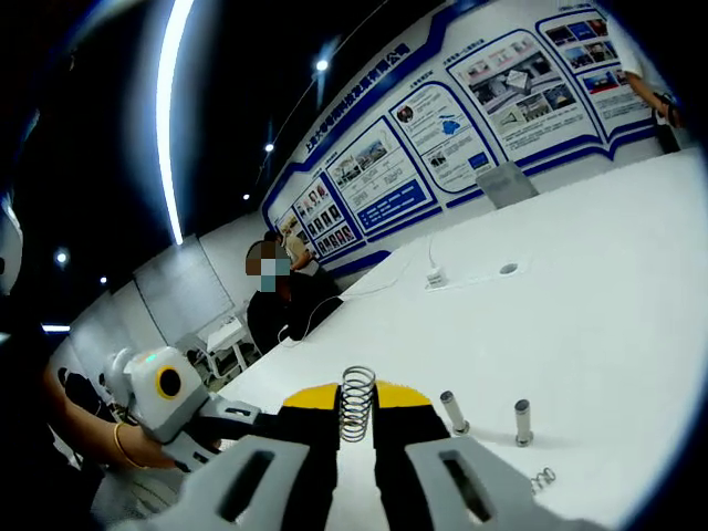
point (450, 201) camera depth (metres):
2.123
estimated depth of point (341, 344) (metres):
0.519
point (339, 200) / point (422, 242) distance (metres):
2.273
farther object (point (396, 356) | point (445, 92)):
point (445, 92)
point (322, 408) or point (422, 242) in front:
point (322, 408)
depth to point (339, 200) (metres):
3.108
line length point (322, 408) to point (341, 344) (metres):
0.458
